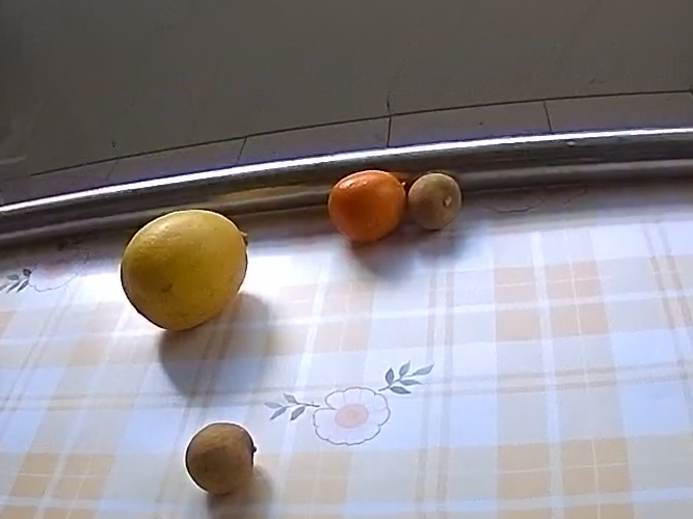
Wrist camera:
1. If you wanted to hide one of these under the other, which would go underneath, the brown kiwi-like fruit at [220, 455] or the lemon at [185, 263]?
the brown kiwi-like fruit
2. With the lemon in the right hand and the brown kiwi-like fruit at [220, 455] in the left, each pinched across its width, which hand has the smaller gap between its fingers, left arm or right arm?
left arm
3. If the lemon were pushed directly toward the centre of the photo, which way would it move in the image, left or right?
right
